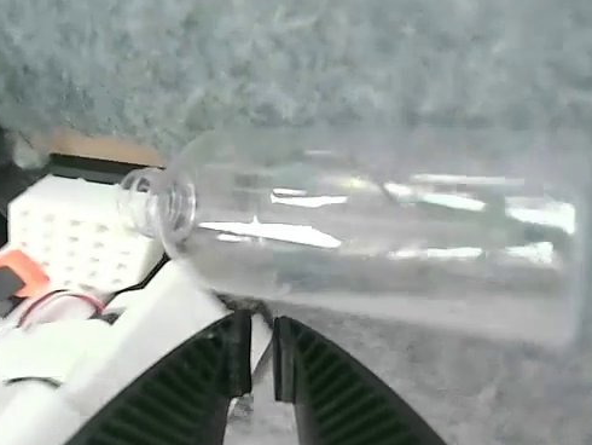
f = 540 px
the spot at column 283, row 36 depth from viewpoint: 13.7 cm
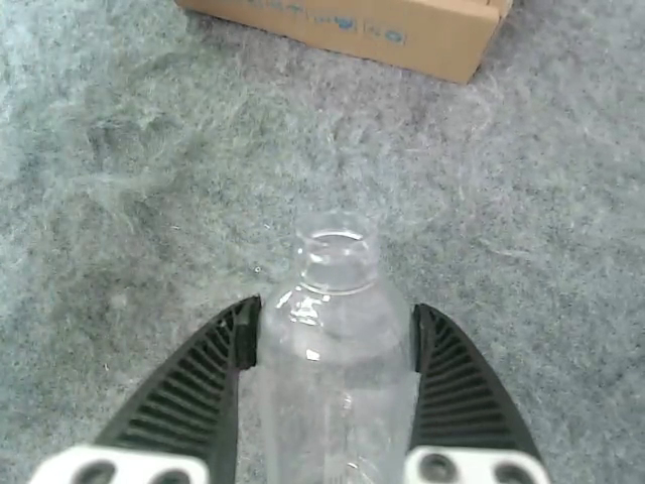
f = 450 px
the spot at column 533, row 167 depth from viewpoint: 22.3 cm
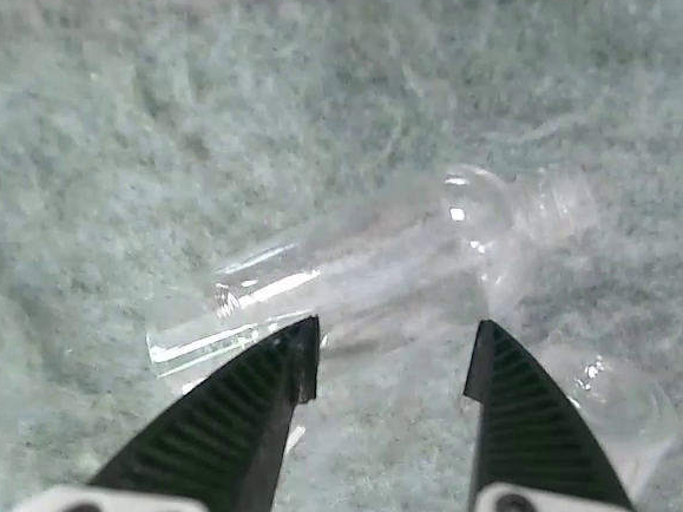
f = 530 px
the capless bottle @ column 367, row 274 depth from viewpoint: 15.6 cm
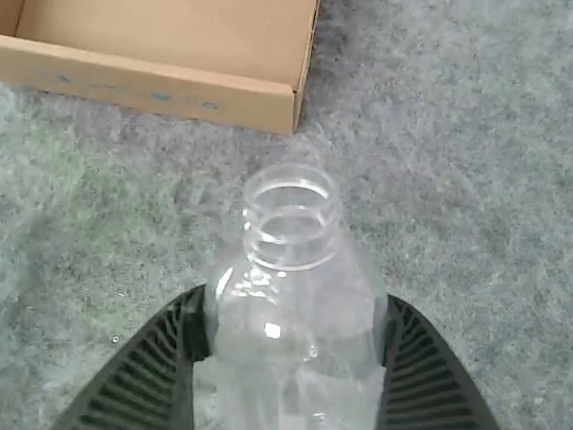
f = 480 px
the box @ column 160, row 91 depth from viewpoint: 22.4 cm
